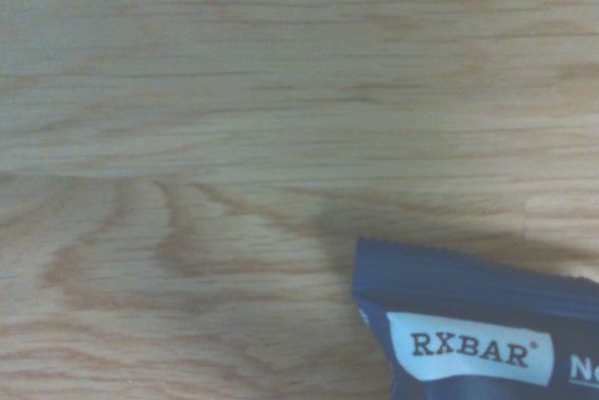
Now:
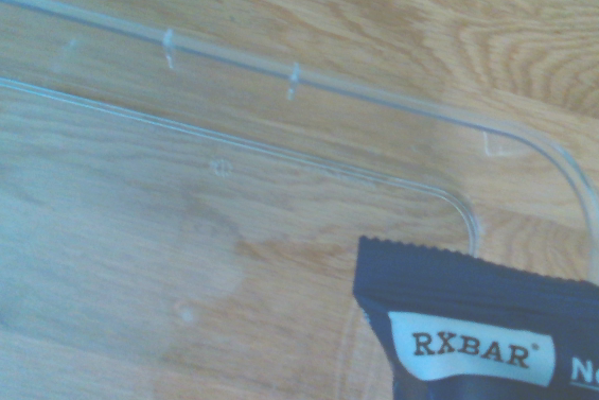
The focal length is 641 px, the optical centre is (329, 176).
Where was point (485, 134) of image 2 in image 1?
out of view
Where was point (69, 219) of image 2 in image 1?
out of view
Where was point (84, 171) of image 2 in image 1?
out of view
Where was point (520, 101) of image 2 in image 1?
out of view
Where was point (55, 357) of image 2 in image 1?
out of view
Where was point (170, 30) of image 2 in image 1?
out of view
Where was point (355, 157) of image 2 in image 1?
out of view
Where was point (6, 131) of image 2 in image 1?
out of view
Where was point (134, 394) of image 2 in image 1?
out of view
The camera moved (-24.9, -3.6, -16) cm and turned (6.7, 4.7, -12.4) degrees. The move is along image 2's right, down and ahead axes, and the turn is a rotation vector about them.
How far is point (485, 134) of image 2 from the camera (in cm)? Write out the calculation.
In image 1: out of view, so can't triangulate
Depth ≈ 29.4 cm
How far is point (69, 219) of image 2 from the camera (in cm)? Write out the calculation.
In image 1: out of view, so can't triangulate
Depth ≈ 26.8 cm
